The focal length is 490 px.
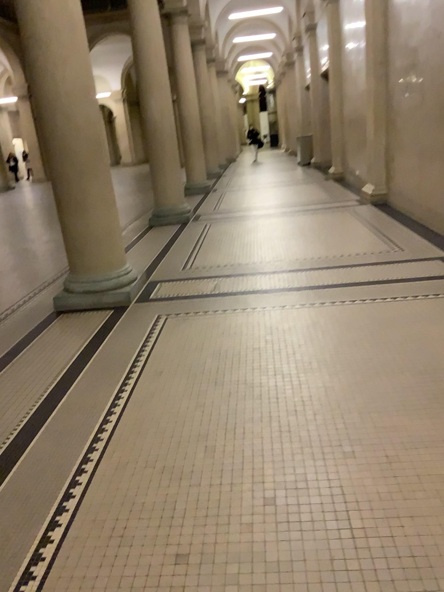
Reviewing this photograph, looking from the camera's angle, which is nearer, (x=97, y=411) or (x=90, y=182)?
(x=97, y=411)

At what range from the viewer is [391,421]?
2338 mm

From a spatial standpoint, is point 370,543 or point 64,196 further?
point 64,196

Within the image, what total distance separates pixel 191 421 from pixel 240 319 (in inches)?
55.1

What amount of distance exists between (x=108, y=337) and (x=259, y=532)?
2225 mm

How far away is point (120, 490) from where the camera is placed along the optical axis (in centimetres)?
207

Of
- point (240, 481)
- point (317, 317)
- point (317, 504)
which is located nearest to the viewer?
point (317, 504)

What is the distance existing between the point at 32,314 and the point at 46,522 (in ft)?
9.07

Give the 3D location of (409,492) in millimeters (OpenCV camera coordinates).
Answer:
(722, 778, 1884)

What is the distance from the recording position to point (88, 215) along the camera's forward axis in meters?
4.39

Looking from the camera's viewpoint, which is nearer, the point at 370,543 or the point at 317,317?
the point at 370,543

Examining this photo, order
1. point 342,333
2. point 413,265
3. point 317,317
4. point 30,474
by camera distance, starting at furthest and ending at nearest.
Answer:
point 413,265 > point 317,317 > point 342,333 > point 30,474

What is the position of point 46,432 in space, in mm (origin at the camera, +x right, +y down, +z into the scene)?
(-907, 742, 2553)

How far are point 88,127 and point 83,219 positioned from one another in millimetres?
795

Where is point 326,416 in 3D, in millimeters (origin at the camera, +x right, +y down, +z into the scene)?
(520, 627, 2432)

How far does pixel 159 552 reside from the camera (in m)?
1.74

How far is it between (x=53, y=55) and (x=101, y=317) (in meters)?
2.17

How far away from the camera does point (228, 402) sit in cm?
267

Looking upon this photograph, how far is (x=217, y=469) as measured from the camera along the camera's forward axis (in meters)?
2.14

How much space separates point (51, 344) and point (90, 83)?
87.3 inches

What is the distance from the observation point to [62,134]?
4.20m

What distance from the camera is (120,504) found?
199 cm

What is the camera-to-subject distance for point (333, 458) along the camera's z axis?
2.12 metres
